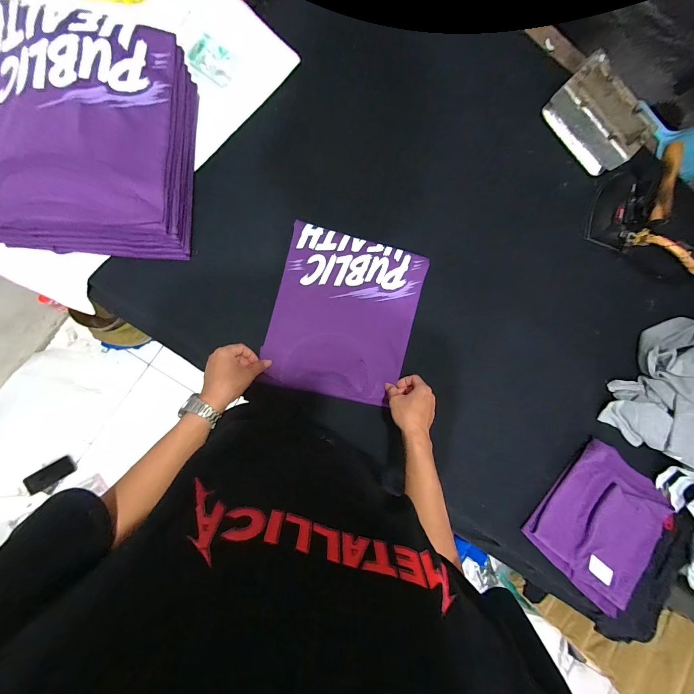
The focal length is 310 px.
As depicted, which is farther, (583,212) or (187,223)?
(583,212)

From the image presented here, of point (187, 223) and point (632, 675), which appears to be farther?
point (632, 675)

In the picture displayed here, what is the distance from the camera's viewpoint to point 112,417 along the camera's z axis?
1267 millimetres

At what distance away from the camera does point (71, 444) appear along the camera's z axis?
1.229 metres

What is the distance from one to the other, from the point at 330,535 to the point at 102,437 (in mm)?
1438

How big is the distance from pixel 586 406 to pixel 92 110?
1.075 m

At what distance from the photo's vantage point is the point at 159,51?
0.474 m

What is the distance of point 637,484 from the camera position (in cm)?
68.6

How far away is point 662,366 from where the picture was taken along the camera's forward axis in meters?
0.681

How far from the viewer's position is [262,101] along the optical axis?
61.8 cm

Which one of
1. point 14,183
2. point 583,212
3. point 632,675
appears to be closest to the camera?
point 14,183

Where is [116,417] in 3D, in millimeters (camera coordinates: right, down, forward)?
(-951, 292, 1270)

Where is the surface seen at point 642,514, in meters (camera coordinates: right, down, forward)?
(0.644, 0.366, 0.671)

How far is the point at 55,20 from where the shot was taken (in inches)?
16.74

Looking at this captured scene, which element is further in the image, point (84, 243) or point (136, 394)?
point (136, 394)

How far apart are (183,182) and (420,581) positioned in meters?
0.635

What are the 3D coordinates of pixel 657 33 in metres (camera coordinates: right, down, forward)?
(0.938, -0.944, 0.929)

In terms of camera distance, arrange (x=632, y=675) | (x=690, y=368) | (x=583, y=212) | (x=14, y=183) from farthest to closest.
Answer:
(x=632, y=675) > (x=583, y=212) > (x=690, y=368) > (x=14, y=183)

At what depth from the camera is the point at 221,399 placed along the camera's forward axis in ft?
1.557

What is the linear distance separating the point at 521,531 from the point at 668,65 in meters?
1.422

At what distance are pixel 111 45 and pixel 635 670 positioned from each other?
6.477 ft

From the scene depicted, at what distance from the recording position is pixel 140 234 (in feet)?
1.548

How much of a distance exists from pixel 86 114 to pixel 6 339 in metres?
1.056
